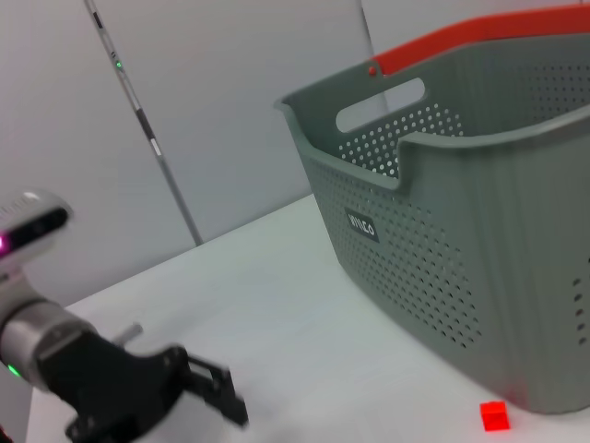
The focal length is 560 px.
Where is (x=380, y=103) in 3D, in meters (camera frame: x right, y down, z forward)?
(0.129, -0.196, 0.915)

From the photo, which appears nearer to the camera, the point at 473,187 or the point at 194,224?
the point at 473,187

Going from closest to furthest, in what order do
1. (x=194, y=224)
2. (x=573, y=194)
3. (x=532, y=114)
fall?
(x=573, y=194)
(x=532, y=114)
(x=194, y=224)

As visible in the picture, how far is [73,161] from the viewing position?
0.77 meters

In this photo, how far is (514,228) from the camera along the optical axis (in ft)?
0.97

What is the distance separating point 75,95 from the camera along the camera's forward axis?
2.444ft

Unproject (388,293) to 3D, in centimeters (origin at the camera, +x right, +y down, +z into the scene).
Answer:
(7.5, 6.0, 48.1)

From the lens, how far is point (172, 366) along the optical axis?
38.8 centimetres

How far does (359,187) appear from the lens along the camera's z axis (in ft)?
1.41

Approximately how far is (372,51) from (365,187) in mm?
516

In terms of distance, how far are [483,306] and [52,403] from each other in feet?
1.52

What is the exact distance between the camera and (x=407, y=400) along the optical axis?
422 mm

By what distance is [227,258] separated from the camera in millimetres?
779

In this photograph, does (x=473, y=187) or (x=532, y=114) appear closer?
(x=473, y=187)

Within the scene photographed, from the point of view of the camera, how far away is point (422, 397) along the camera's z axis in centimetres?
42.0

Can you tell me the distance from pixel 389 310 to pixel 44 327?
28.2 cm

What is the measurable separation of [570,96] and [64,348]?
1.632ft

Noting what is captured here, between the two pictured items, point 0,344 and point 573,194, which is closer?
point 573,194

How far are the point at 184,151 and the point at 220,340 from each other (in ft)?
1.09

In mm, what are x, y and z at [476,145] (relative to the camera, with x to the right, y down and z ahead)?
(86, -39, 276)

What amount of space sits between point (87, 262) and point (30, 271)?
7.4cm

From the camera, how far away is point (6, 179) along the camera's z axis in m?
0.75

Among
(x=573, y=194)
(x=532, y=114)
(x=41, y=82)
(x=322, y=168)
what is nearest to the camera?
(x=573, y=194)
